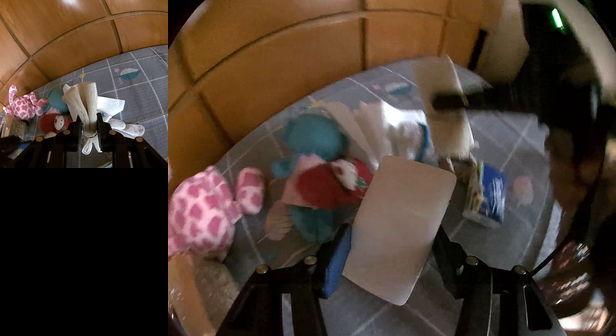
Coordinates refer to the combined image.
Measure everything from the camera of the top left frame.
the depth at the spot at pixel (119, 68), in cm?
Approximately 29.3 cm
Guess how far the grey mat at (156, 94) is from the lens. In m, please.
Approximately 0.174 m
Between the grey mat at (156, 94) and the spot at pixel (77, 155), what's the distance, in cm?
Approximately 25.6 cm
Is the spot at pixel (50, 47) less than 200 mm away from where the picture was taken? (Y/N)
N
